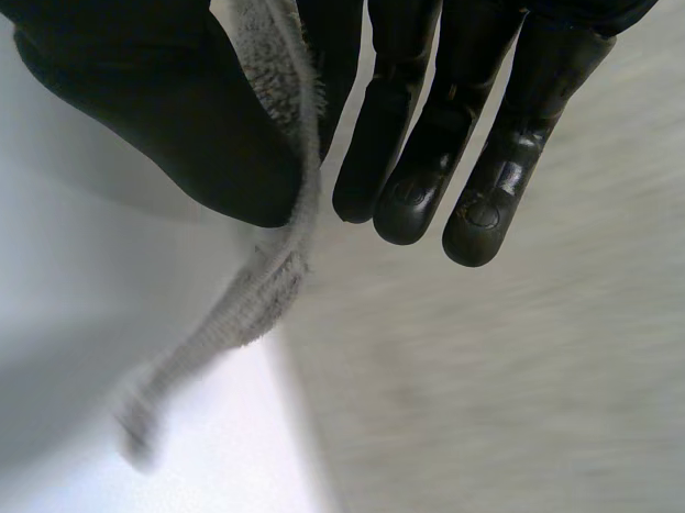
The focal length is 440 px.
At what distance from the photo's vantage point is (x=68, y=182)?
1.211 feet

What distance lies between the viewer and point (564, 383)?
1.701ft

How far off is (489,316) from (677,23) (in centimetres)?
40.9

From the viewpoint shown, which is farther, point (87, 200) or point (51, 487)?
point (87, 200)

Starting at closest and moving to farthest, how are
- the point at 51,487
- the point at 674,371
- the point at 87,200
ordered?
the point at 51,487
the point at 87,200
the point at 674,371

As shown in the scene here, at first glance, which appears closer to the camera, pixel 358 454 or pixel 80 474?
pixel 80 474

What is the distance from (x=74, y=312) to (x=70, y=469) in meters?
0.115

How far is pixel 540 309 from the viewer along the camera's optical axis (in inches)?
21.01

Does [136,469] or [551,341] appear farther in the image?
[551,341]

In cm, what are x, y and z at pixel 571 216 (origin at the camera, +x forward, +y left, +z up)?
(52.9, -28.0, 4.9)

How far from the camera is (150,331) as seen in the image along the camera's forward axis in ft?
1.317

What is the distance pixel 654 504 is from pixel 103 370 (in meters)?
0.585

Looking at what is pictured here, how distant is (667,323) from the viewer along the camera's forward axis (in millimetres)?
488

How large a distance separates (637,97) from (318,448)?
59.4cm

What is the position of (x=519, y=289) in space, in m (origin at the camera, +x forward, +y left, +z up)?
(0.543, -0.222, -0.041)

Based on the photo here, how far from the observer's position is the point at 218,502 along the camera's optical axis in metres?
0.411

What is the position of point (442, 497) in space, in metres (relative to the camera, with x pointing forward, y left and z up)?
(0.555, -0.129, -0.310)

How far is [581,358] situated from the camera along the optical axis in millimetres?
515

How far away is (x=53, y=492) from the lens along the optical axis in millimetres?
295

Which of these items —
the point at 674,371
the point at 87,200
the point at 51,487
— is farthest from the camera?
the point at 674,371

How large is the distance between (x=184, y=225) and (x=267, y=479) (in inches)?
11.72

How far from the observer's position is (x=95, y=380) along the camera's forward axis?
341 millimetres

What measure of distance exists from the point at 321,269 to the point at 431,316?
0.170 metres
